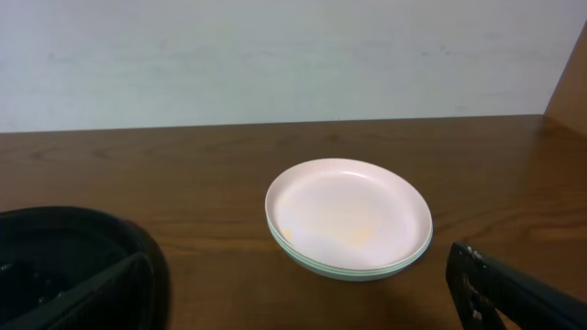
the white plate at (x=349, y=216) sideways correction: right by 2.7 inches
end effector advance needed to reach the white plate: 8.8 inches
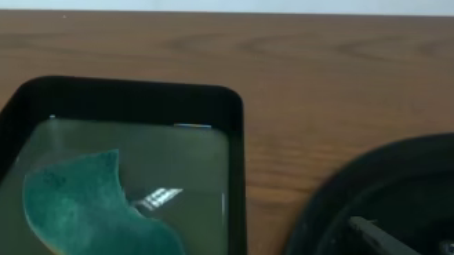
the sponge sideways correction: left by 1.0 inches
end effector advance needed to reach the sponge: 4.5 inches
